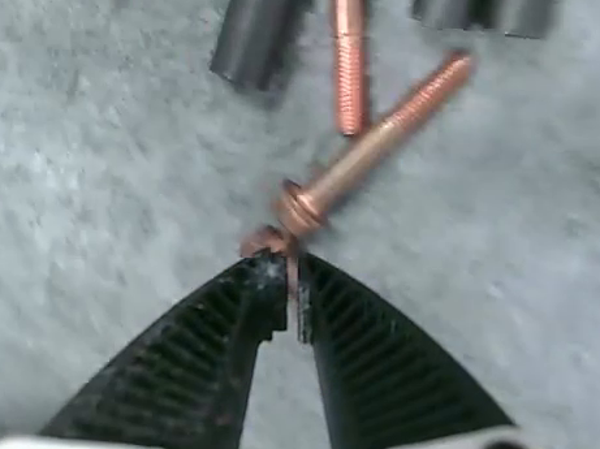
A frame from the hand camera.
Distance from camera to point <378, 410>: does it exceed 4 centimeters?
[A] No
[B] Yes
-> B
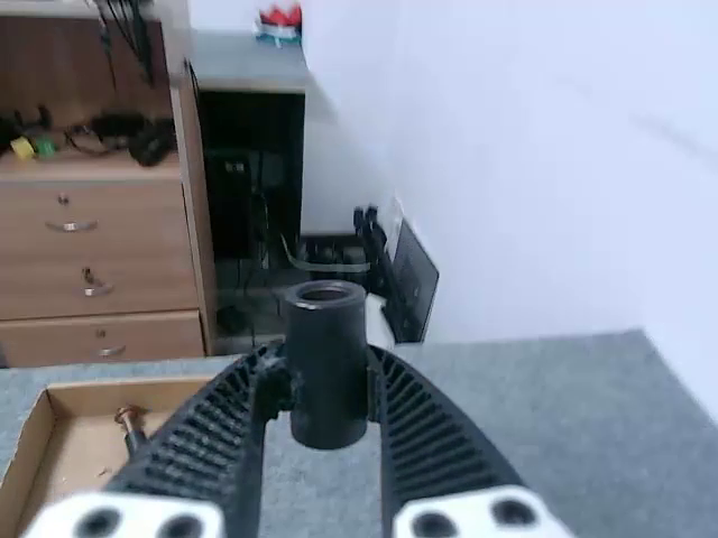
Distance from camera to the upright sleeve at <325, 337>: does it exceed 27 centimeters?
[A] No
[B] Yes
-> A
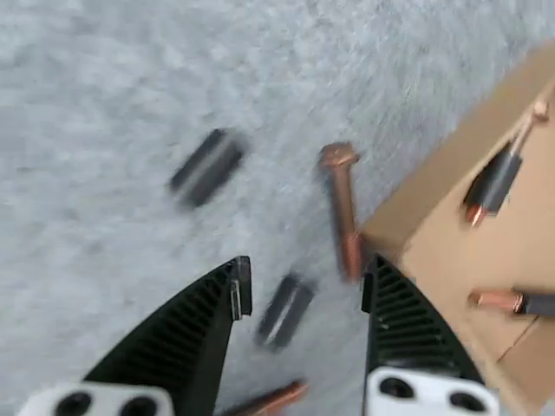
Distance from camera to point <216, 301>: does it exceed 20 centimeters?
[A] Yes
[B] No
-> B
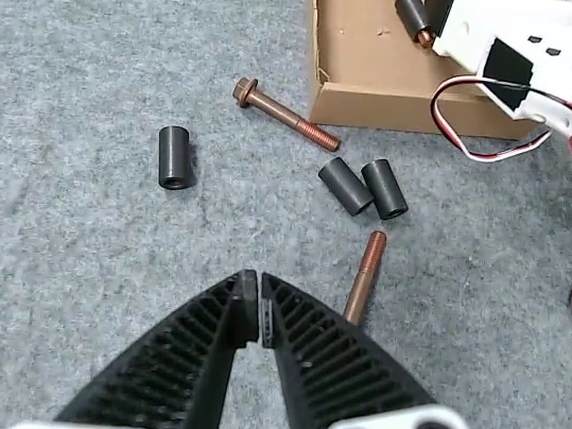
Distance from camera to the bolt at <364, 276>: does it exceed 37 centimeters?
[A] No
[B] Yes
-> A
